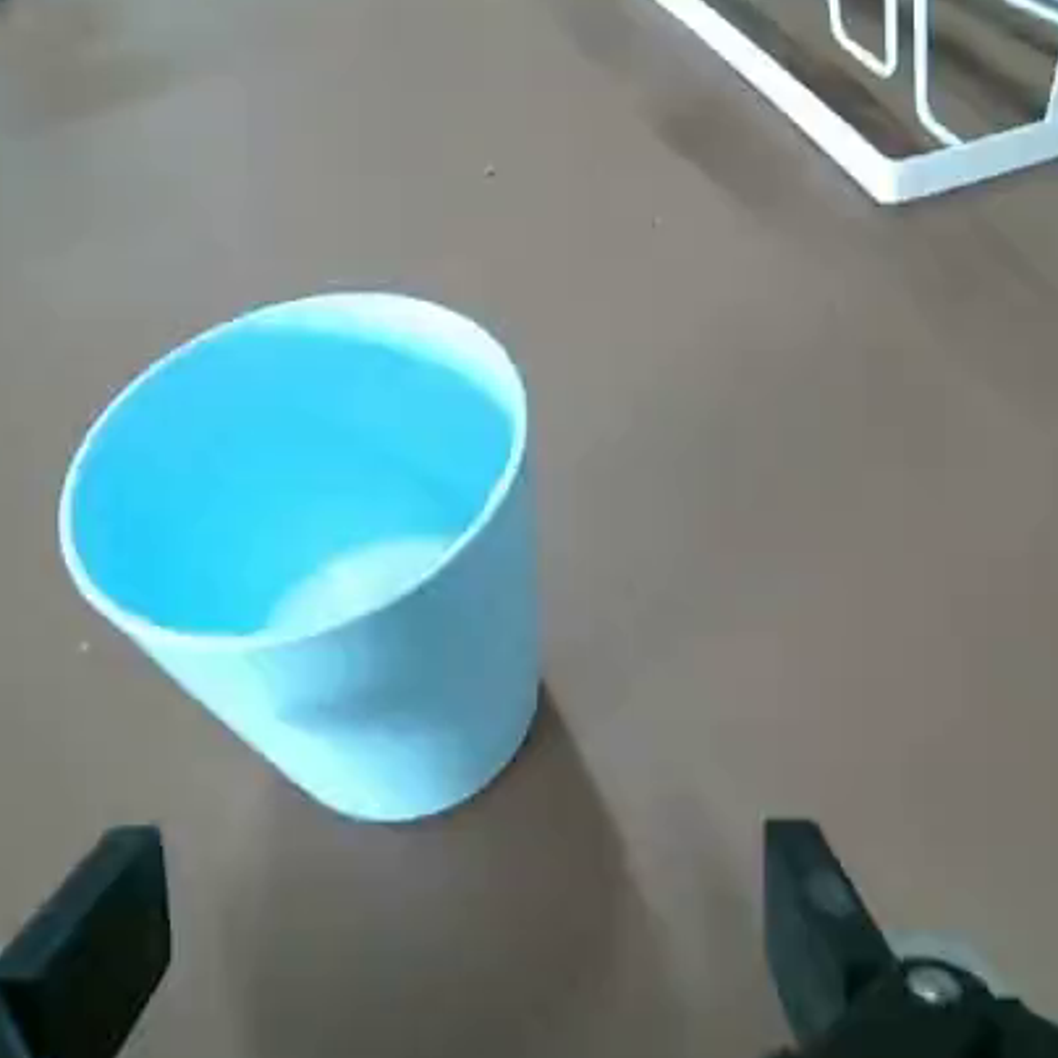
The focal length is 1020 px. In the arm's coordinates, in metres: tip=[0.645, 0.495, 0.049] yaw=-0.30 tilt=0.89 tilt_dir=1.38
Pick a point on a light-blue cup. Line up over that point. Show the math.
Light-blue cup: pixel (297, 506)
Going straight down, the gripper lands at: (519, 932)
Gap right in the image ≈ -0.041 m
Gap up in the image ≈ 0.074 m
Image right, in the arm's axes = (cos(yaw), sin(yaw)) = (cos(-0.30), sin(-0.30)) = (0.955, -0.296)
Image up, in the arm's axes = (-sin(yaw), cos(yaw)) = (0.296, 0.955)
Move = gap right × image right + gap up × image up = -0.041 × (0.955, -0.296) + 0.074 × (0.296, 0.955) = (-0.017, 0.083) m
Target = tip + move = (0.645, 0.495) + (-0.017, 0.083) = (0.628, 0.578) m
Distance to move = √((-0.017)² + 0.083²) = 0.085 m
Lined up already (within 0.02 m)? 0.085 ≥ 0.02, so no
